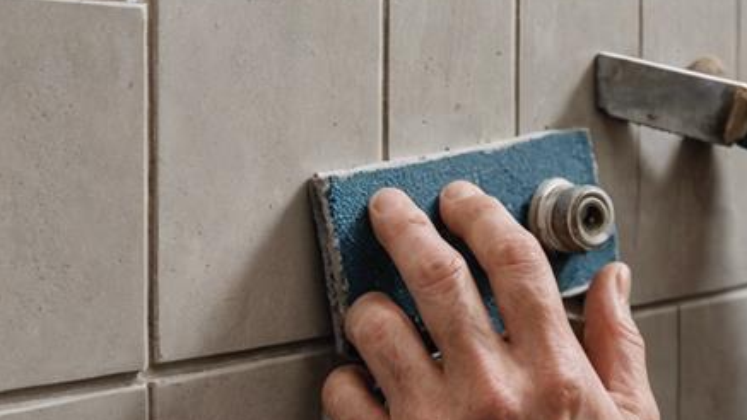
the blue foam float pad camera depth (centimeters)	61.5
